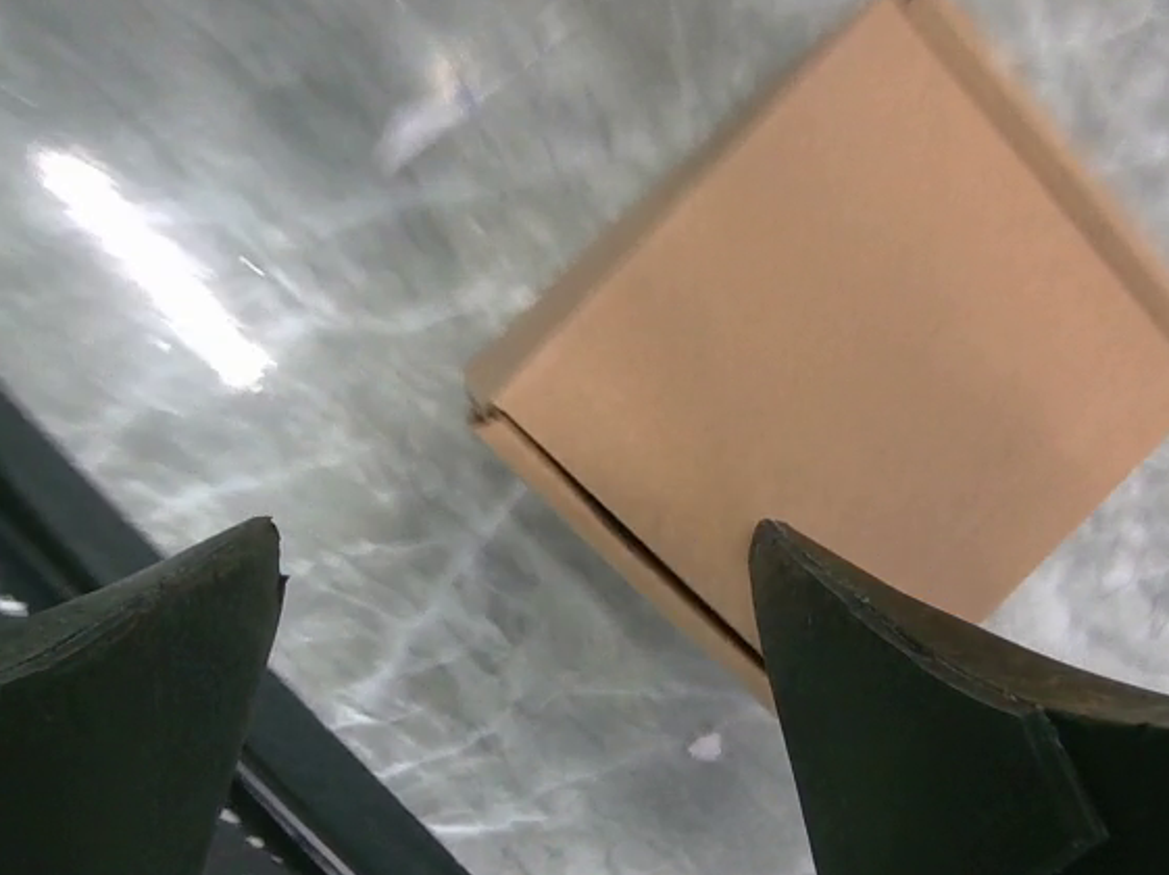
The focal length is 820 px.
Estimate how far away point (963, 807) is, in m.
0.074
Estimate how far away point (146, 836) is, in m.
0.101
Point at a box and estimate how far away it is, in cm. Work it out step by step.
Pixel: (882, 330)
Edge pixels: (627, 577), (1080, 171)
Span in the image = √((1080 - 627)² + (577 - 171)²) = 608 px
Physical span ≈ 11.4 cm
Depth = focal length · physical span / span in the image = 820 · 11.4 / 608 = 15.4 cm
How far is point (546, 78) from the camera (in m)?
0.198
